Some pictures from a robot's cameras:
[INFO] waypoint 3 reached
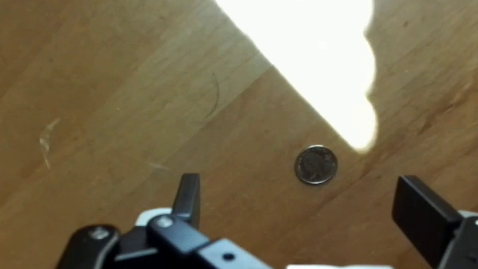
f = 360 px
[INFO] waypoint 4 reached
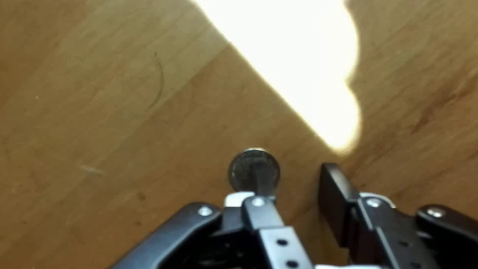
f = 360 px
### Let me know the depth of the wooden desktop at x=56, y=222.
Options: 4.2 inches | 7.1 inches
7.1 inches

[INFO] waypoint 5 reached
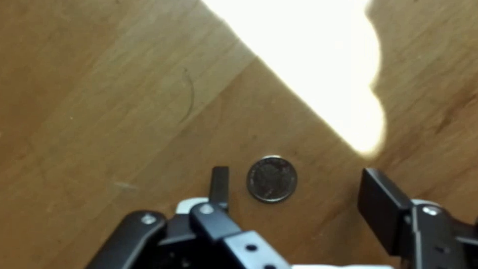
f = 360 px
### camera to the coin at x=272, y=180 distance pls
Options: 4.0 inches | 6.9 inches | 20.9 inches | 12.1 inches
6.9 inches

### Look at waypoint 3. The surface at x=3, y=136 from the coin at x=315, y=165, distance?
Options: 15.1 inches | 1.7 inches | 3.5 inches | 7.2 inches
7.2 inches

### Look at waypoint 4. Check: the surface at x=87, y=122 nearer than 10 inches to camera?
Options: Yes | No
Yes

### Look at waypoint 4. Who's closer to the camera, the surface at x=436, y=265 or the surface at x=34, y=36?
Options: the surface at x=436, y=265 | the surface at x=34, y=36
the surface at x=436, y=265

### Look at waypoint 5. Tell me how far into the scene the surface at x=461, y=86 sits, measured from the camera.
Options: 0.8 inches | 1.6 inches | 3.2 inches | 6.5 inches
6.5 inches

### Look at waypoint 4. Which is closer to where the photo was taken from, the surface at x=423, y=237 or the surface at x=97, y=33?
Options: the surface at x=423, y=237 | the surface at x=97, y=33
the surface at x=423, y=237

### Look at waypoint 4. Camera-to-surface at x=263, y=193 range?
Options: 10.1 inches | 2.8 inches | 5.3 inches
5.3 inches

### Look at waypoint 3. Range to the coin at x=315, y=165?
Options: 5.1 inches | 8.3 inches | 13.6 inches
8.3 inches

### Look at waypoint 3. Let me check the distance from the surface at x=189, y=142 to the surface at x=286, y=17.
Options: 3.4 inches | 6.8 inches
3.4 inches

